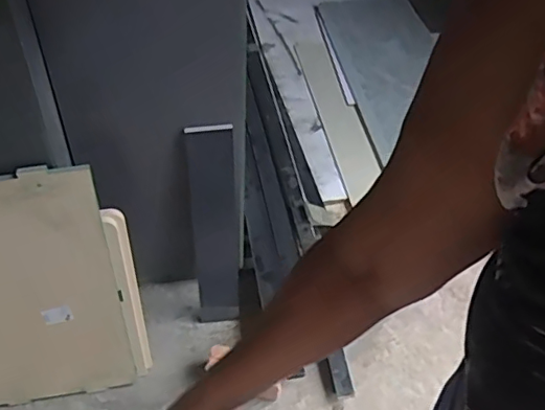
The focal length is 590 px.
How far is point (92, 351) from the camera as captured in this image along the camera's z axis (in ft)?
3.871

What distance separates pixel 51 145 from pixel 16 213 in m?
0.185

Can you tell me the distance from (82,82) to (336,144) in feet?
2.900

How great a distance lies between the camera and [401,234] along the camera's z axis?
14.73 inches

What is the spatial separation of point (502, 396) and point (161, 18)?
34.06 inches

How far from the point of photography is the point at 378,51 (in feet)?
6.647

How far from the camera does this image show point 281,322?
17.97 inches

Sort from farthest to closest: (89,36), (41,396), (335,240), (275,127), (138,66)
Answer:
(275,127), (41,396), (138,66), (89,36), (335,240)

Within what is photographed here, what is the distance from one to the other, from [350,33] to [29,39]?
139.5 cm

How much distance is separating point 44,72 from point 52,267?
344mm

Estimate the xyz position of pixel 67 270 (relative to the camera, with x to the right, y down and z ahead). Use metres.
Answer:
(-0.385, 0.122, 1.063)

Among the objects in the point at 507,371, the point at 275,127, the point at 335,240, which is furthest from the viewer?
the point at 275,127

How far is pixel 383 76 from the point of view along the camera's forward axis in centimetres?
192.3

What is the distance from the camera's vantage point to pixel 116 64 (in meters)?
1.031

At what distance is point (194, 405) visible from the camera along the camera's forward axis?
0.528m

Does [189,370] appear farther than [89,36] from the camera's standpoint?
Yes

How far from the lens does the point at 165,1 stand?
96.3 centimetres

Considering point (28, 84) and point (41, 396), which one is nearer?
point (28, 84)

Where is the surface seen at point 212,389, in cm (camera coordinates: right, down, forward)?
(-5.4, 16.5, 50.8)

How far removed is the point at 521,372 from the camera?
0.855 ft

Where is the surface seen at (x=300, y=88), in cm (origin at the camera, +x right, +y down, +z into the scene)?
(8.4, -36.9, 193.4)

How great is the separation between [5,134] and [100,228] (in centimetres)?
23.1
